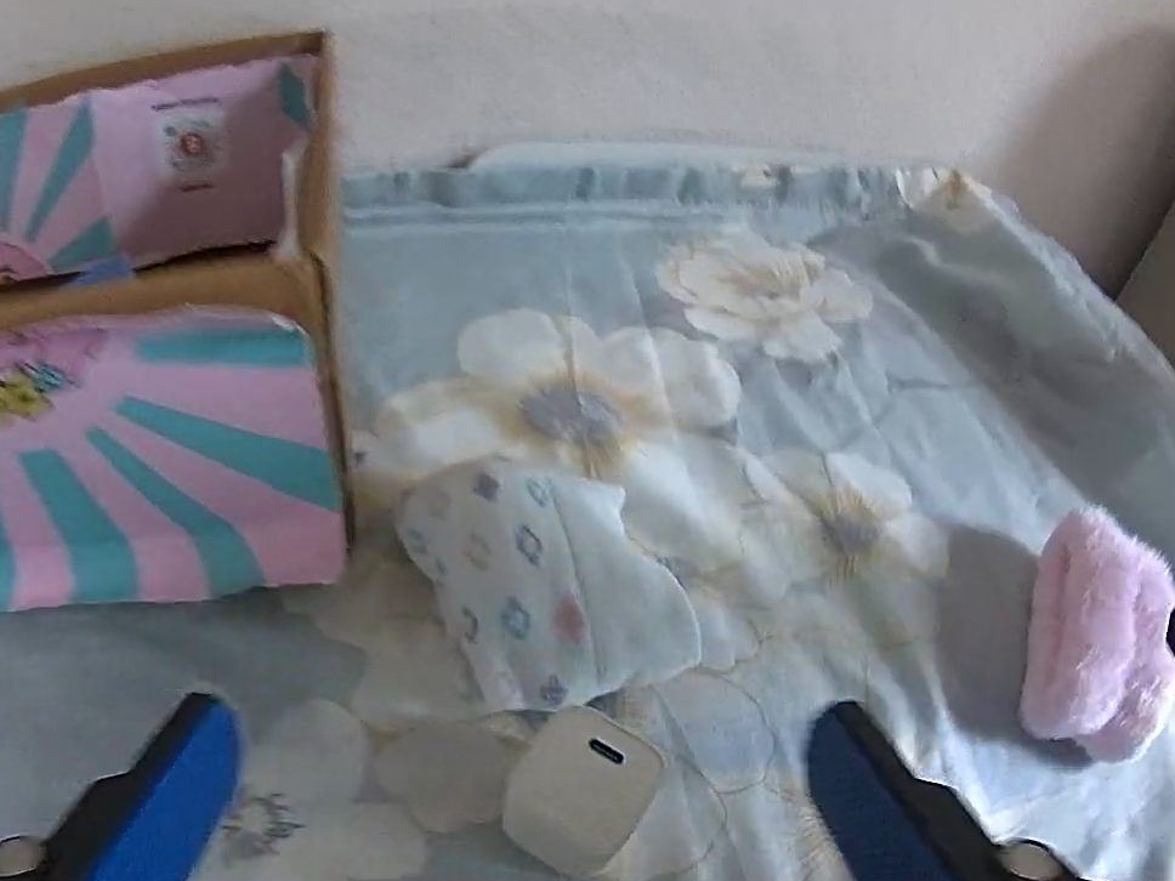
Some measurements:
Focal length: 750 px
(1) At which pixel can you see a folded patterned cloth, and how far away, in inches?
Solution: (550, 583), 7 inches
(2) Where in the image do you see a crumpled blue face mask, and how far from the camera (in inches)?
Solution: I don't see a crumpled blue face mask.
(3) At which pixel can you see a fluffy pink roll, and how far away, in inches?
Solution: (1096, 643), 7 inches
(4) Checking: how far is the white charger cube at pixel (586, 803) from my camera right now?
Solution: Somewhere near 6 inches.
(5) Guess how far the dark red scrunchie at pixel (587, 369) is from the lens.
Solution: I can't see the dark red scrunchie here.
